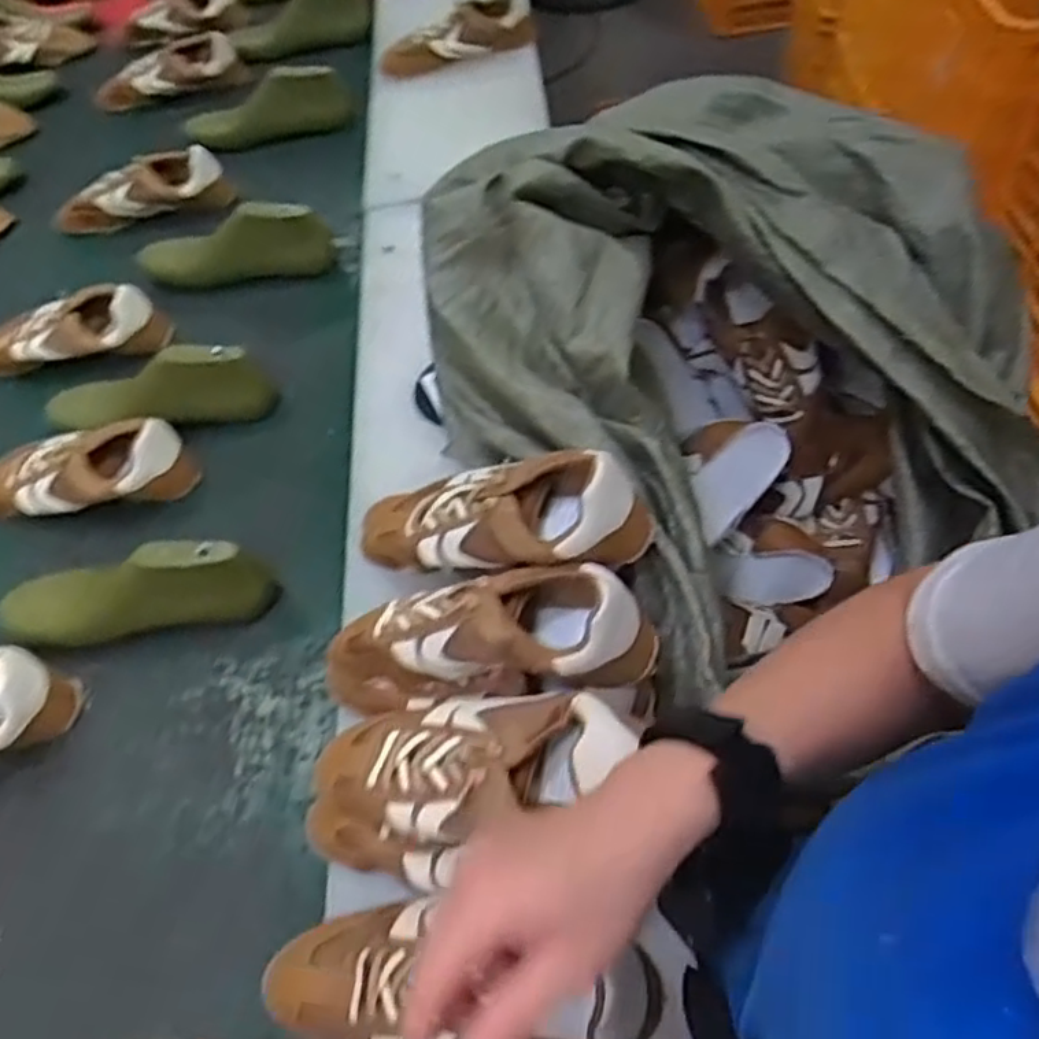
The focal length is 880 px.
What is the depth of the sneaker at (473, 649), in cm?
62.8
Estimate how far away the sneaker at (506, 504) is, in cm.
68.3
